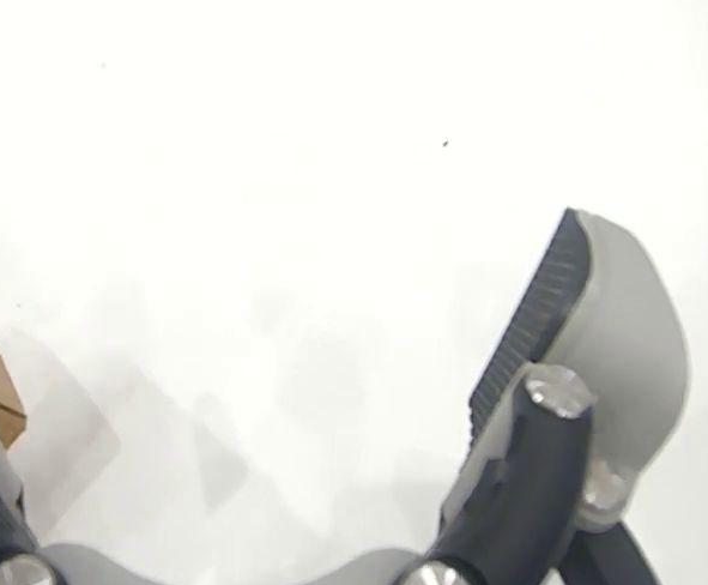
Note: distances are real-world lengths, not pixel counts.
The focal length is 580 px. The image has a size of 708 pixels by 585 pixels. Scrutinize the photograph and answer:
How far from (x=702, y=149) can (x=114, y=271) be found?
0.843ft

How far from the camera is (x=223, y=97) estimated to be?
0.321 m

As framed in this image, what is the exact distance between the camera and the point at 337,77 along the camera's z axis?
307mm

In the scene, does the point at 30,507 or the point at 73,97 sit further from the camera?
the point at 73,97

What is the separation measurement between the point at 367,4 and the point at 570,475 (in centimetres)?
31.6

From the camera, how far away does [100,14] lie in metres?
0.400

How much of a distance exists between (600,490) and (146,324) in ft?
0.717

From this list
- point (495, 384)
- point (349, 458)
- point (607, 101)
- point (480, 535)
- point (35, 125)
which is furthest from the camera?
point (35, 125)

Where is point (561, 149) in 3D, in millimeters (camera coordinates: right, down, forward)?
(87, -60, 258)

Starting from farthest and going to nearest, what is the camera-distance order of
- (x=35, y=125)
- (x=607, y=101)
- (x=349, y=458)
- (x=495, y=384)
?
(x=35, y=125) > (x=607, y=101) > (x=349, y=458) > (x=495, y=384)

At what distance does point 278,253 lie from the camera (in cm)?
26.5

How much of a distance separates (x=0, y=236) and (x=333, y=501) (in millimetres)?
248

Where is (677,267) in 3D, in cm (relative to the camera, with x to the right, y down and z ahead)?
(11.1, -1.0, 22.7)

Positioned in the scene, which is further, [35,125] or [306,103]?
[35,125]

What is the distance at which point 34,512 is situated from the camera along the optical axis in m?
0.231

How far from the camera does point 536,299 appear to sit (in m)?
0.104

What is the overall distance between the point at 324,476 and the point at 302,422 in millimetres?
21

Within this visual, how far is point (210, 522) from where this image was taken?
219 millimetres

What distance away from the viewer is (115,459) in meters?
0.236

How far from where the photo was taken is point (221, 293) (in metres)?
0.262

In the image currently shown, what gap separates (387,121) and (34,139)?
24.0cm

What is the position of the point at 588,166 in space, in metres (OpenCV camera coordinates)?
(0.094, -0.052, 0.251)

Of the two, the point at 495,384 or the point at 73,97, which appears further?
the point at 73,97
